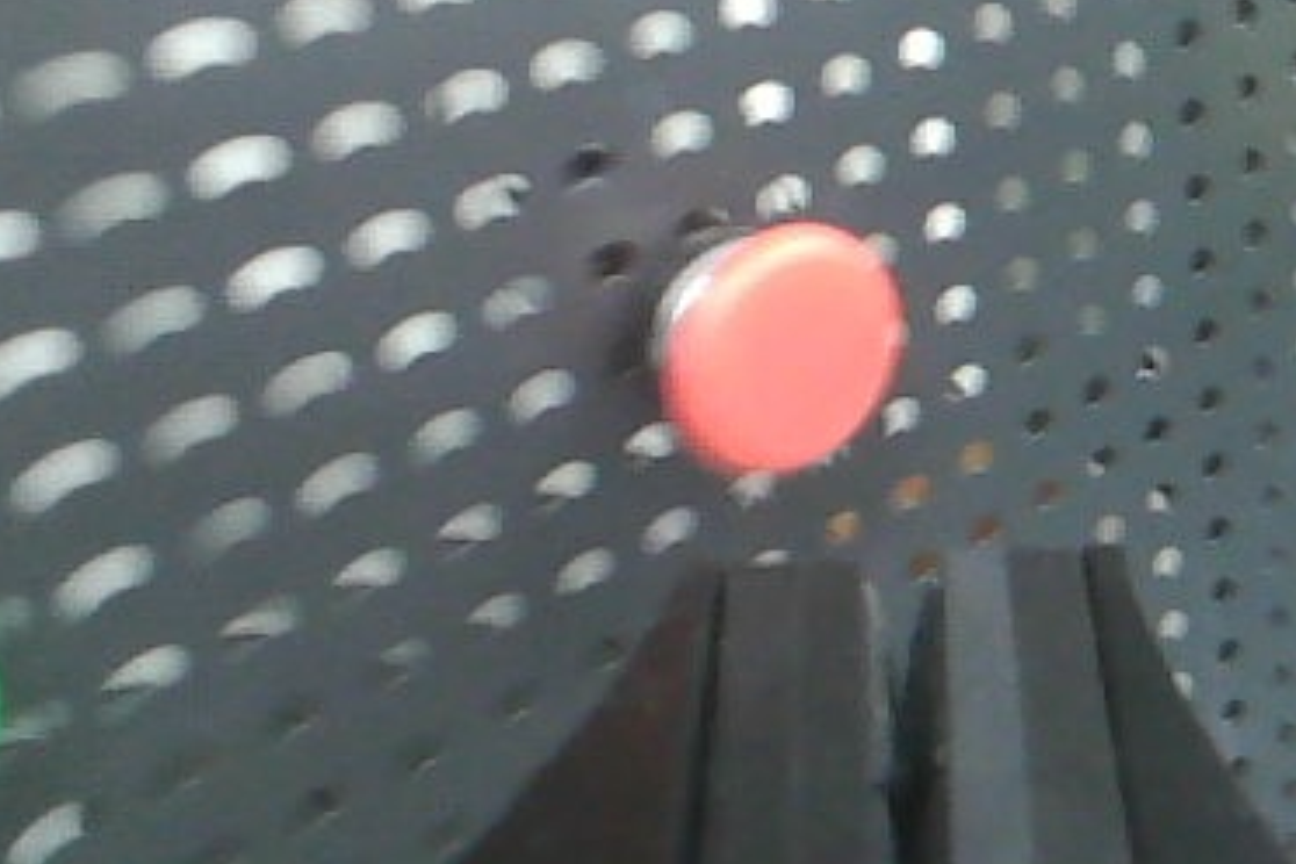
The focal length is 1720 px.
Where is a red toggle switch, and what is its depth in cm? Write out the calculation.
Location: (778, 343)
Edge pixels: (780, 228), (780, 472)
Span in pixels = 472 - 228 = 244 px
Actual span ≈ 3.7 cm
Depth = focal length × actual span / span in pixels = 1720 × 3.7 / 244 = 26.1 cm
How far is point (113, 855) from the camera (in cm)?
24.0
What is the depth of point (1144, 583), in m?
0.363
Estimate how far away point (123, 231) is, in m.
0.222
